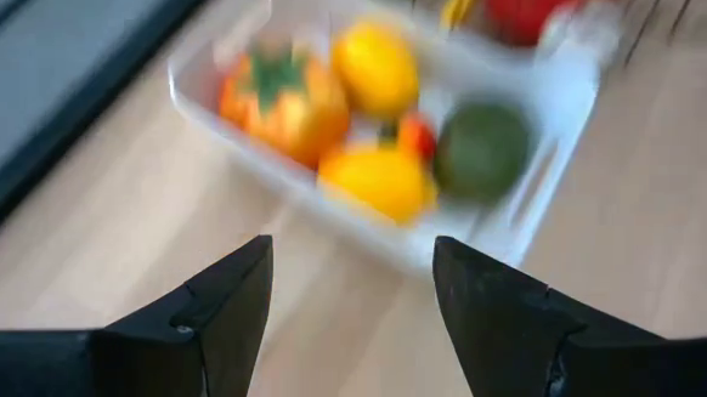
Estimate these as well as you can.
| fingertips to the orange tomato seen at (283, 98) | 12.5 cm |
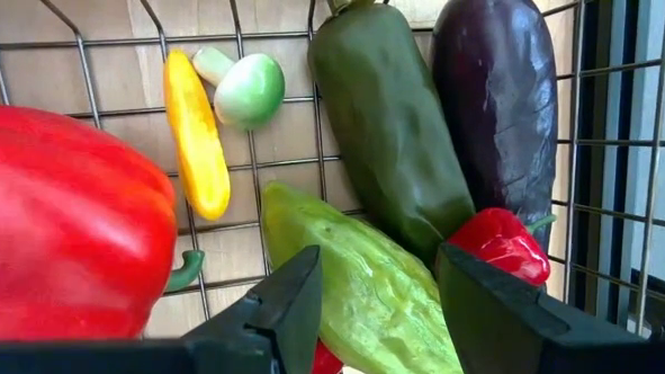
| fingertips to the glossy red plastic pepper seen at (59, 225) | 8.1 cm |
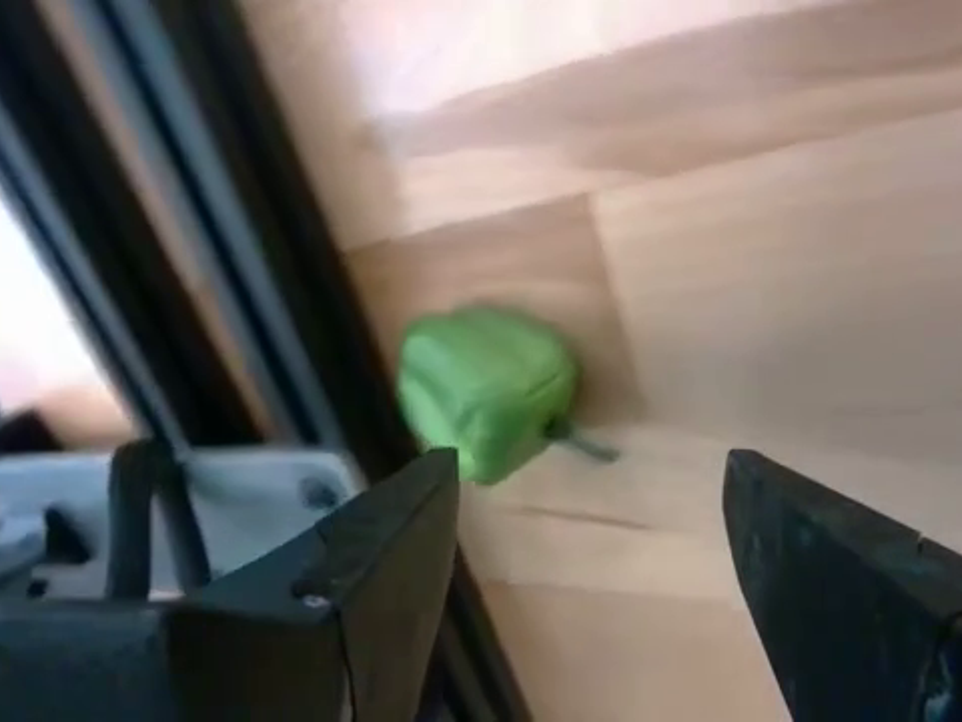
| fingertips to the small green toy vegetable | 3.0 cm |
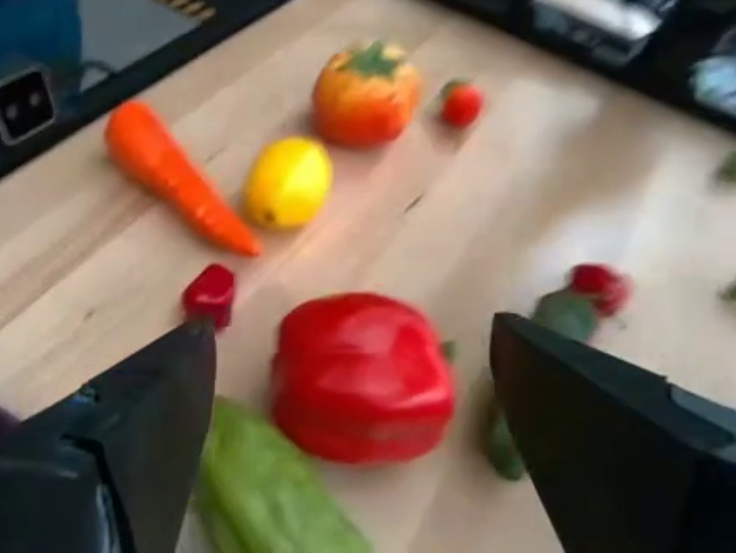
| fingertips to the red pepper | 13.5 cm |
